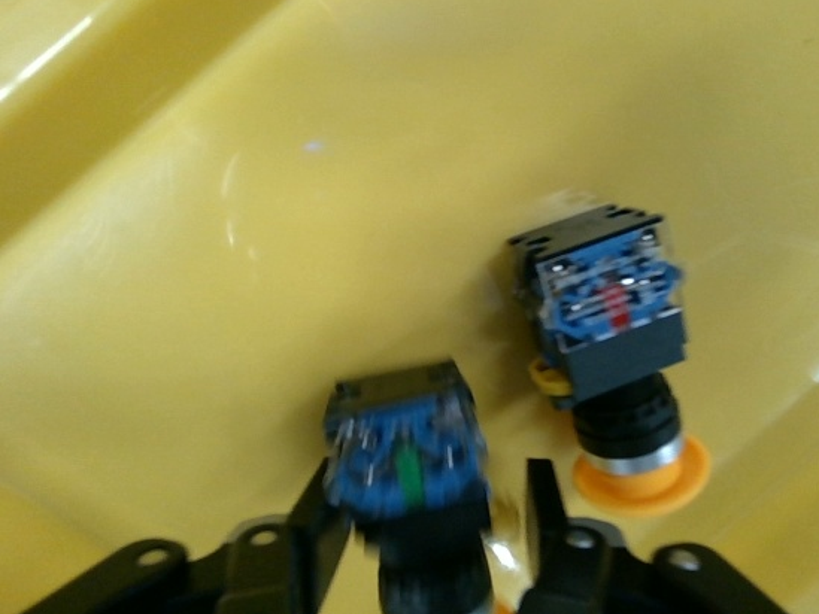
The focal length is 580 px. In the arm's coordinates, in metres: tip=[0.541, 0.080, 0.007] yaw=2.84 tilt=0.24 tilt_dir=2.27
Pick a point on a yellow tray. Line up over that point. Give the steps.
Yellow tray: pixel (284, 133)
Where the gripper would land: (443, 490)
Offset right in the image ≈ -0.035 m
Offset up in the image ≈ 0.099 m
Image right, in the arm's axes = (cos(yaw), sin(yaw)) = (cos(2.84), sin(2.84)) = (-0.955, 0.297)
Image up, in the arm's axes = (-sin(yaw), cos(yaw)) = (-0.297, -0.955)
Move = offset right * image right + offset up * image up = -0.035 * (-0.955, 0.297) + 0.099 * (-0.297, -0.955) = (0.004, -0.105) m
Target = tip + move = (0.541, 0.080) + (0.004, -0.105) = (0.545, -0.025) m
Distance to move = sqrt(0.004^2 + (-0.105)^2) = 0.105 m
Lined up before the move (within 0.02 m)? 0.105 >= 0.02, so no
